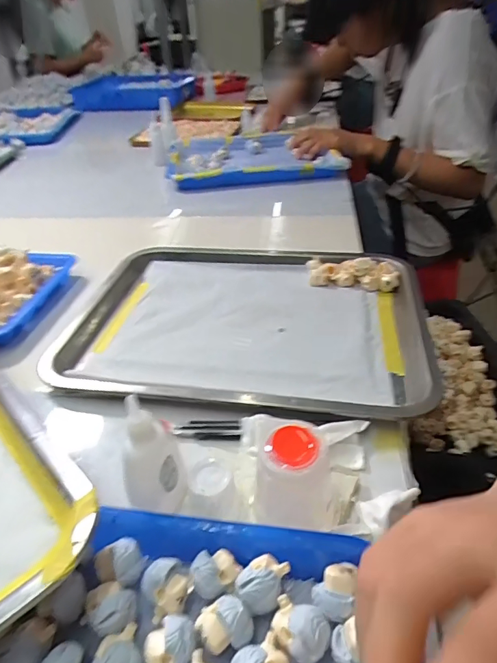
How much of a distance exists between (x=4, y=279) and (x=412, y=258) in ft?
2.846

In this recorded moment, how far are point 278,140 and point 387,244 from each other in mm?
332

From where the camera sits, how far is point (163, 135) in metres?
0.904

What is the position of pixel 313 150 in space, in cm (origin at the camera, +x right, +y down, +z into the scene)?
(12.9, -36.1, 86.7)

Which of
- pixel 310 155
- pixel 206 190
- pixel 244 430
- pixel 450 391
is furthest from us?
pixel 310 155

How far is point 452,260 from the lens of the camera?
1.077 m

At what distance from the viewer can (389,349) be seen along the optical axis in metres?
0.413

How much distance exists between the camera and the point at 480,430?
2.014ft

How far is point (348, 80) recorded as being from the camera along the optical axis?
129.5 cm

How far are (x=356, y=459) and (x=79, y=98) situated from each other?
1.387 meters

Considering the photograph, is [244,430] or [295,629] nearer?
[295,629]

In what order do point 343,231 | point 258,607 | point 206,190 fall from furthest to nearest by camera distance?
point 206,190 > point 343,231 > point 258,607

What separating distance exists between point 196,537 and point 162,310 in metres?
0.281

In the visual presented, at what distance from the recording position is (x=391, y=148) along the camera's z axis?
2.885 ft

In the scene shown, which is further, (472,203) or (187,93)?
(187,93)

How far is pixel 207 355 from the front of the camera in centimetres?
41.9

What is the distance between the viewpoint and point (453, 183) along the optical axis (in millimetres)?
854

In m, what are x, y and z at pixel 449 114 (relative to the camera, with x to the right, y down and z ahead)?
(0.365, -0.395, 0.789)

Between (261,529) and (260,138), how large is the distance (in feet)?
2.831

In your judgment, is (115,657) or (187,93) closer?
(115,657)

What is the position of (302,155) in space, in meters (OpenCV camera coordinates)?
(0.111, -0.358, 0.884)

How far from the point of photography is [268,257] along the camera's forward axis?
546 millimetres

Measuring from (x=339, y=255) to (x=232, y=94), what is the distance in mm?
1054
